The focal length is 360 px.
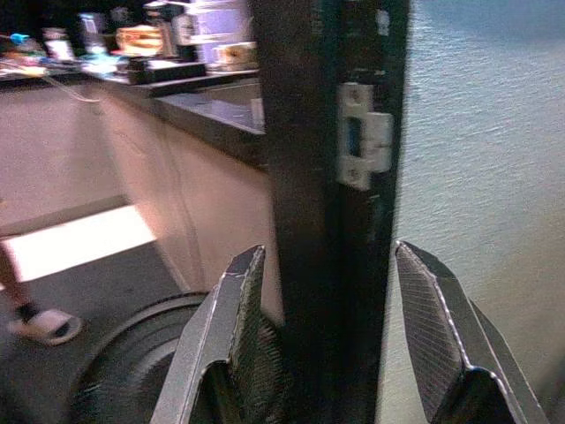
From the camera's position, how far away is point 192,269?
1089 mm

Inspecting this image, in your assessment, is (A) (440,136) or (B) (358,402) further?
(B) (358,402)

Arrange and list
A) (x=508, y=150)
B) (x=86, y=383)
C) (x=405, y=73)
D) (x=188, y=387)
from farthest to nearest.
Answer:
(x=86, y=383), (x=508, y=150), (x=405, y=73), (x=188, y=387)

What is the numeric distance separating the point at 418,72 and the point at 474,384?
8.19 inches

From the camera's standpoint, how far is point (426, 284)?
0.086m

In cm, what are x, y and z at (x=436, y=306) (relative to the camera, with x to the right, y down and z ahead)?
(3.3, 2.1, 8.0)

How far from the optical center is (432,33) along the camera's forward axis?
221mm

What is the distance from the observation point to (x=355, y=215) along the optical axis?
281 mm

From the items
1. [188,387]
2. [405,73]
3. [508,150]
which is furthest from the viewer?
[508,150]

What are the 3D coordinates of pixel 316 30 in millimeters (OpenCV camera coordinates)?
(19, -115, 229)

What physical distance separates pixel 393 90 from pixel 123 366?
495mm

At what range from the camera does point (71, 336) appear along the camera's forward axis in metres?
1.193

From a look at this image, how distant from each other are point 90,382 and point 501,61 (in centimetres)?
58.5

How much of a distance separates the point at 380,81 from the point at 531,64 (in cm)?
15.5

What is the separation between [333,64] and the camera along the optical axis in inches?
9.29

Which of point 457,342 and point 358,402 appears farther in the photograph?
point 358,402

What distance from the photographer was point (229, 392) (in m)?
0.071

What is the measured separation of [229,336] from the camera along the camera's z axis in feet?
0.243

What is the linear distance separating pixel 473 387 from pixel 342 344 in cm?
30.2

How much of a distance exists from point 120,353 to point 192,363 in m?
0.507

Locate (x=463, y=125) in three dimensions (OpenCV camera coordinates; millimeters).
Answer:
(135, -65, 274)

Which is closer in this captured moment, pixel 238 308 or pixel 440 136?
pixel 238 308

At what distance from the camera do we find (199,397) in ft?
0.215
